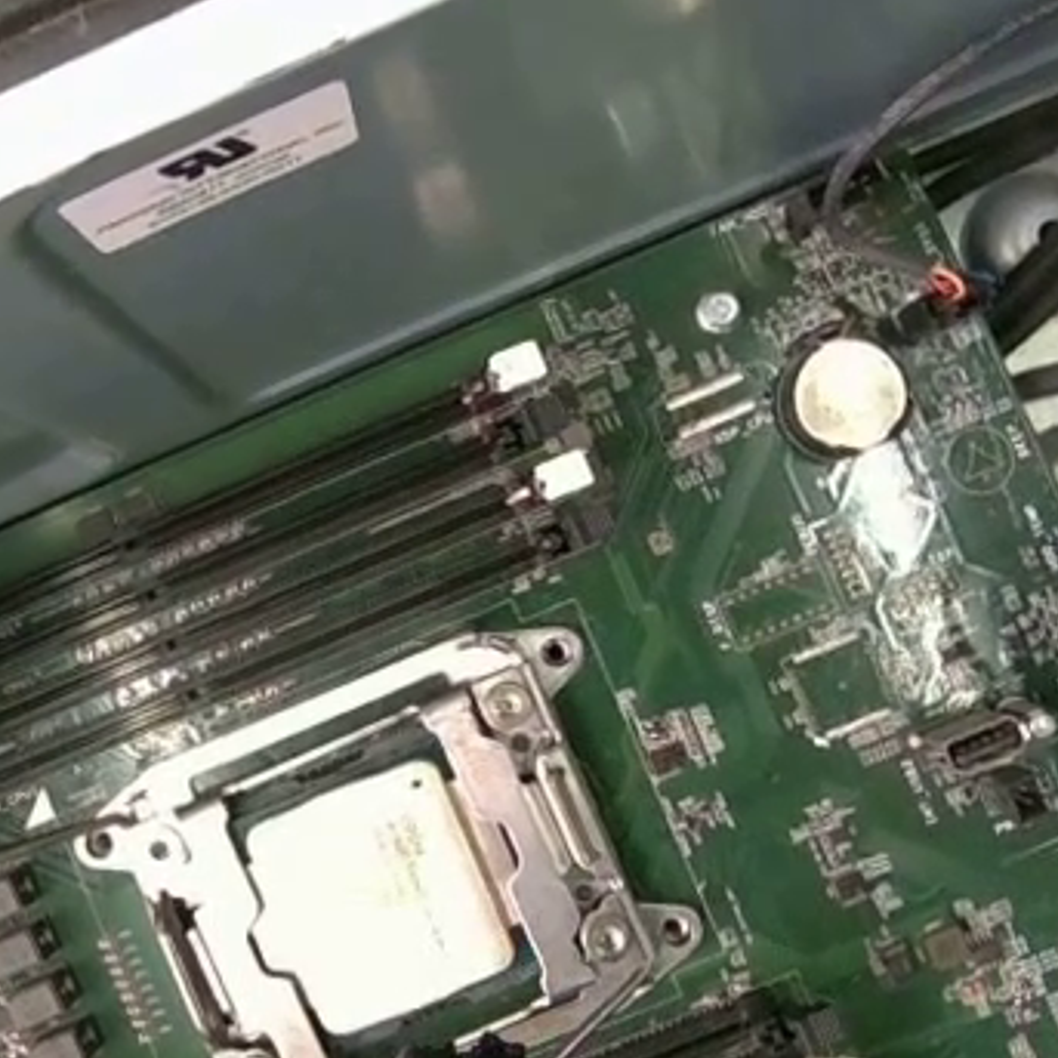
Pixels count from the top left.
<question>open gripper how much for the cpu? Measure in centimeters. Reply in plain English.</question>
<answer>4.3 centimeters or so.</answer>
<question>Calculate the distance from the cover at [593, 859] to the cpu at [377, 889]. Measure in centimeters. Reply in plain English.</question>
<answer>Around 3.9 centimeters, point to point.</answer>
